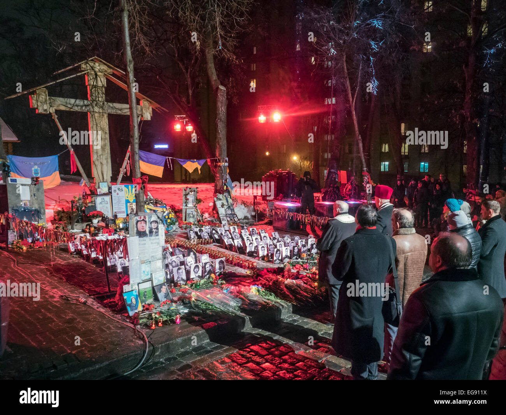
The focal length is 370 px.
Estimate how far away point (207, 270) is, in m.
7.973
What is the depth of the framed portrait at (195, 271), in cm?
778.5
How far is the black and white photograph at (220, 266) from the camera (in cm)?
833.6
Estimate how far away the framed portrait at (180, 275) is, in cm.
757.4
